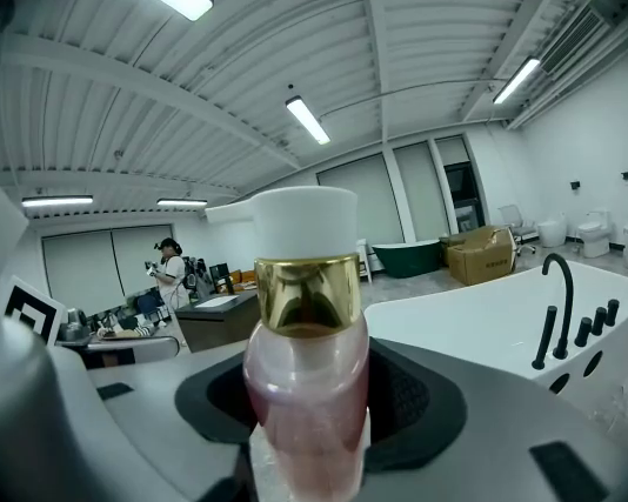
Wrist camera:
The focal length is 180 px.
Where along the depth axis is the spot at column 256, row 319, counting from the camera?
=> about 1.27 meters
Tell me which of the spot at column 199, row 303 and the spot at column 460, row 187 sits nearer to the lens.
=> the spot at column 199, row 303
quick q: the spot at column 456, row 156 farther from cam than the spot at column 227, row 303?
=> yes
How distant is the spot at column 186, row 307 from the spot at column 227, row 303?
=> about 0.53 meters
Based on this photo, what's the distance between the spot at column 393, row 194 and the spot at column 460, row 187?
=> about 1.47 meters
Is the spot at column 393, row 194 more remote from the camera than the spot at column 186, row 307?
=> yes
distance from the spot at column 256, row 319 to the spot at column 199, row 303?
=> about 0.59 meters
